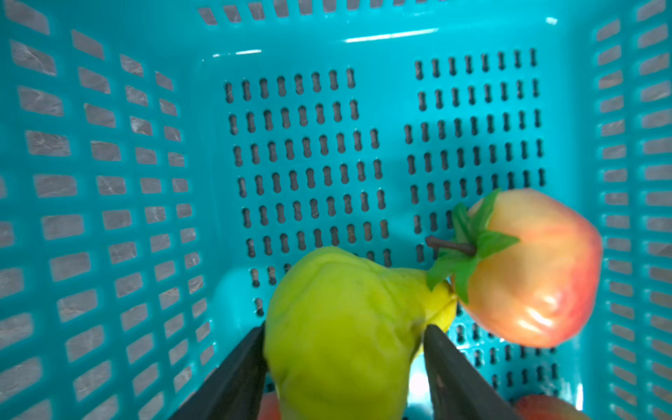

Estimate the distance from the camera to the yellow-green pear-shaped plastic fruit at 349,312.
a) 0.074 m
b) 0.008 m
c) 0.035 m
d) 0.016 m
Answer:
a
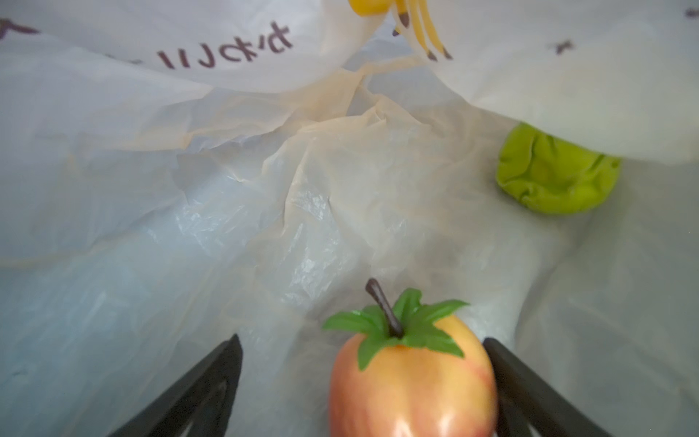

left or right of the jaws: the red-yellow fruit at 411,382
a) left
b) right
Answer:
b
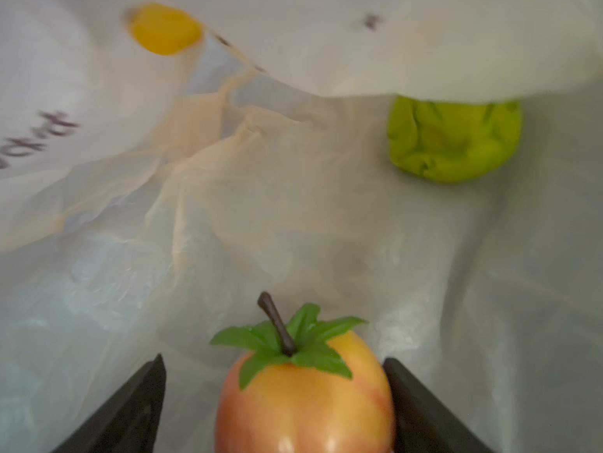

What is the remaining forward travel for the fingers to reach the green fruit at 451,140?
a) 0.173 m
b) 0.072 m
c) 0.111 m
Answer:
b
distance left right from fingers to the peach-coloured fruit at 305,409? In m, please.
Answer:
Right 0.011 m
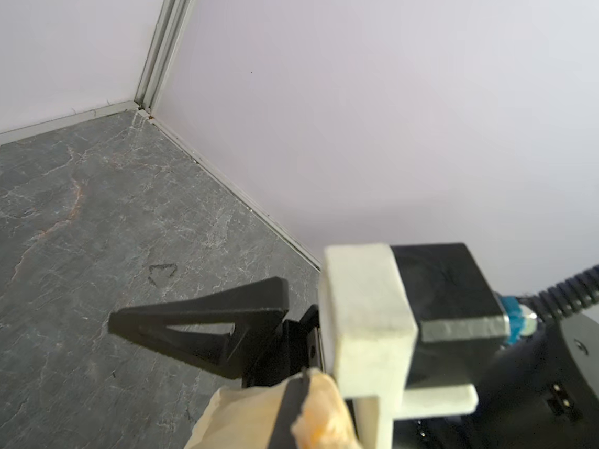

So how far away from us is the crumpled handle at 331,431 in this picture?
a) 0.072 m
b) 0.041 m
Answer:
a
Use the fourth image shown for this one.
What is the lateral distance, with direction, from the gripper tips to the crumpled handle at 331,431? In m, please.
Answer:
Right 0.006 m
